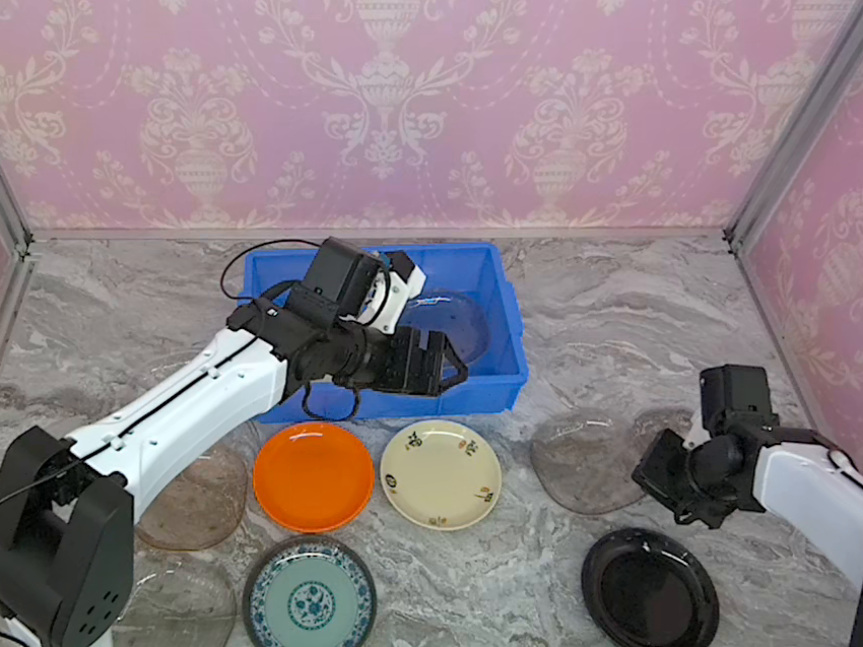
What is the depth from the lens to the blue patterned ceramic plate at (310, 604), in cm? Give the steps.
Edge pixels: (243, 604), (377, 604)
Physical size ≈ 15.2 cm
Size in the image = 377 - 243 = 134 px
Focal length ≈ 750 px
Distance from the camera = focal length × physical size / size in the image = 750 × 15.2 / 134 = 85.1 cm
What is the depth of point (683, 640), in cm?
81.6
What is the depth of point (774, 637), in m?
0.838
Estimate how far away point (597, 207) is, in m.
1.238
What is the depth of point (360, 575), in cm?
87.3
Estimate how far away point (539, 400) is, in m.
1.038
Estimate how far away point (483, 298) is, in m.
1.132
